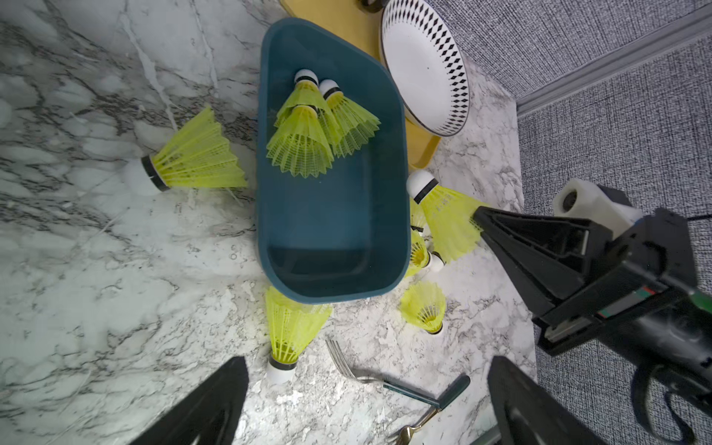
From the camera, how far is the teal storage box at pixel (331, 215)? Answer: 29.4 cm
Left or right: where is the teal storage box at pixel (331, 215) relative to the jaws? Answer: Left
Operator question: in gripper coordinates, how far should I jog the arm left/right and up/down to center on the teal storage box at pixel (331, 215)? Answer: Left: 3.6 cm and down: 3.4 cm
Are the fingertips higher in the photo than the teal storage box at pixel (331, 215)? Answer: No
